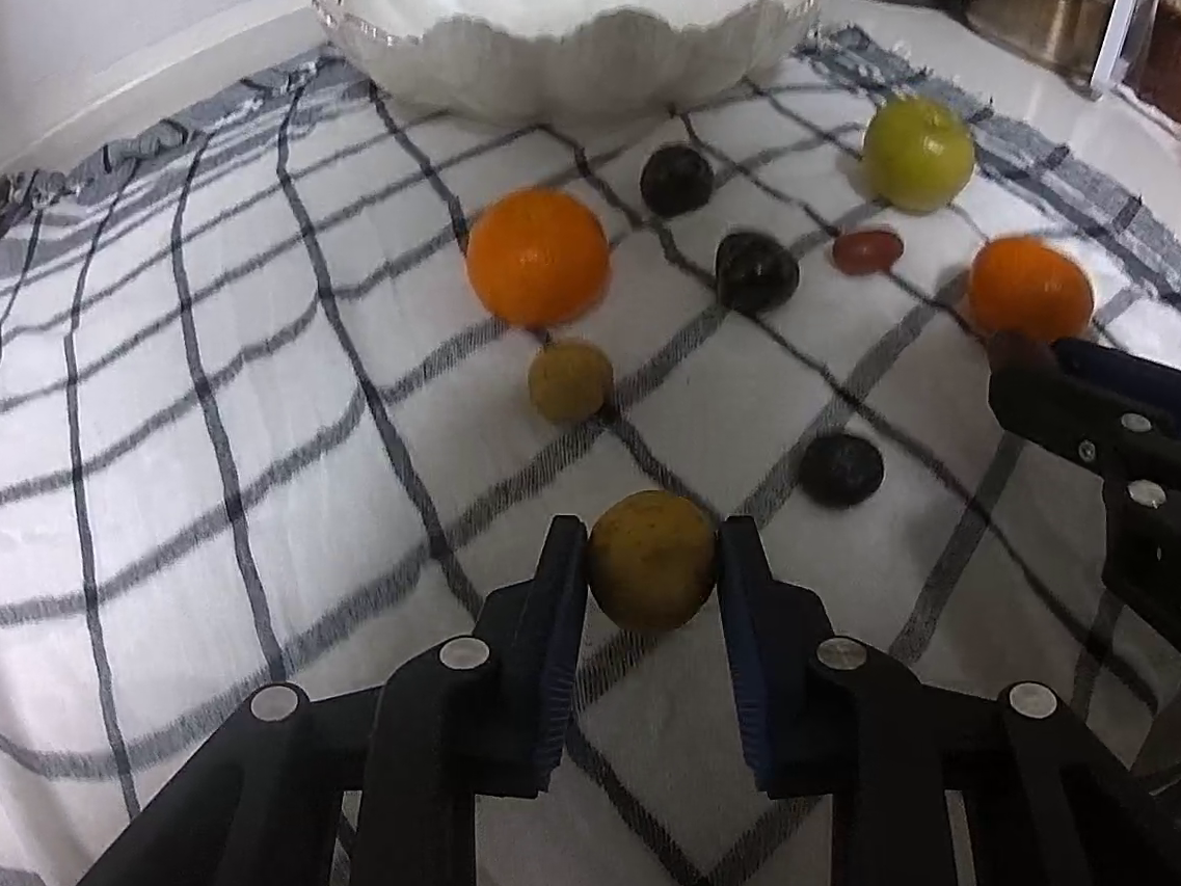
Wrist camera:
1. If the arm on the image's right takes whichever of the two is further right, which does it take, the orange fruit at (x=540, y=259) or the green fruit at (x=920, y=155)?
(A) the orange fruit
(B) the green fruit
B
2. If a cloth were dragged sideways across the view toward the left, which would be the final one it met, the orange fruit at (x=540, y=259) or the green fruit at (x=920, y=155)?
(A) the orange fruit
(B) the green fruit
A
